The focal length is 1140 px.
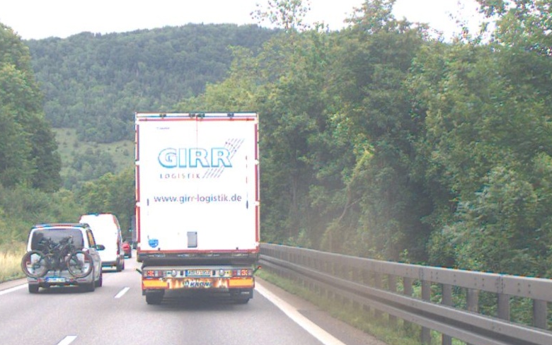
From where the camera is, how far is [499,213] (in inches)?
1320

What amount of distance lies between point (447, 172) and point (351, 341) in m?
24.3

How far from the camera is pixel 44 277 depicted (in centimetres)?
3108

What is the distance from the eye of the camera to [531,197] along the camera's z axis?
106ft

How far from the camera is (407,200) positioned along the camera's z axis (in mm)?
43397

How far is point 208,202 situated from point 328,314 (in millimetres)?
3280

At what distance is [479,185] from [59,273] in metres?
12.3

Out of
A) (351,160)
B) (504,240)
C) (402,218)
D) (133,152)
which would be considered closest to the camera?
(133,152)

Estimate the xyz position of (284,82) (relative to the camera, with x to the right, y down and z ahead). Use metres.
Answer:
(0.53, -5.10, 68.38)

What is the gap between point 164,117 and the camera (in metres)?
22.8

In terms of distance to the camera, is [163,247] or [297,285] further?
[297,285]

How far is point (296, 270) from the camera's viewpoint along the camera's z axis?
32.4m

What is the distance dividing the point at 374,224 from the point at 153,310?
26.9 metres

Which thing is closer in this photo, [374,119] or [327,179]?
[374,119]

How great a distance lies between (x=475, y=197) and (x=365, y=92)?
11281mm

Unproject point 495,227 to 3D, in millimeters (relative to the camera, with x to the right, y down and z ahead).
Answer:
(5616, 1366, 29574)

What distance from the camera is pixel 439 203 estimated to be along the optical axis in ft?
137

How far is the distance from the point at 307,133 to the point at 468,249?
3357 cm

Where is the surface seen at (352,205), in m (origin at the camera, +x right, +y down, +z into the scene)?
(3.66, 1.53, 55.45)

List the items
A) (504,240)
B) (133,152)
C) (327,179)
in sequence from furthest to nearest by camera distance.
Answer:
(327,179) → (504,240) → (133,152)

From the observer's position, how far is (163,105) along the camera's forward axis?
74.8ft

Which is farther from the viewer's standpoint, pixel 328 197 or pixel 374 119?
pixel 328 197

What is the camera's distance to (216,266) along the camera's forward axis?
26.4m
